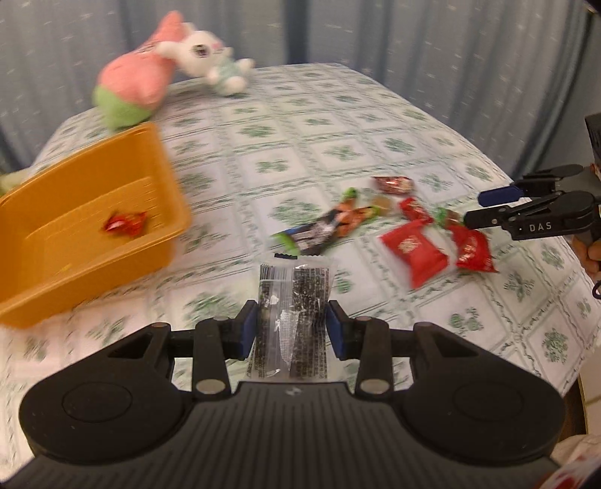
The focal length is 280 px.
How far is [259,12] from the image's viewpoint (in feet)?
1.766

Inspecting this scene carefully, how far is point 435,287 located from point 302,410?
22.4 centimetres

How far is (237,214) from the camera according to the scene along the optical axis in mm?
292

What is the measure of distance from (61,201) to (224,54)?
1.303ft

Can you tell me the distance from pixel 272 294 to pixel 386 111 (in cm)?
45.6

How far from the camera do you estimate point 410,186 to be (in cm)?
30.8

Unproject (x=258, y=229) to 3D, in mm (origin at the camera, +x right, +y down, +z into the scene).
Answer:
(-35, -9, 279)

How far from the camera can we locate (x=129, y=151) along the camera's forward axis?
30.2 cm

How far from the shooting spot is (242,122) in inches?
16.44

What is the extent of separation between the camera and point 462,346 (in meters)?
0.073

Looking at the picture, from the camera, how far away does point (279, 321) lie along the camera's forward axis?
0.138m

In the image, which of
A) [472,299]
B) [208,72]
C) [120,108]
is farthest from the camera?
[208,72]

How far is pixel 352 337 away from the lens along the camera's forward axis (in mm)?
96

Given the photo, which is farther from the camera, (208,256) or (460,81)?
(460,81)

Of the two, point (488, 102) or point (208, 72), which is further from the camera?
point (488, 102)

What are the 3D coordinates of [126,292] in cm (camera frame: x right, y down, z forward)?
(-15.6, 5.0, 22.5)

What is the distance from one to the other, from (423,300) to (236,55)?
0.767m

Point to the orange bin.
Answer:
[49,271]

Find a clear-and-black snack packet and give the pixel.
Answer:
[295,301]
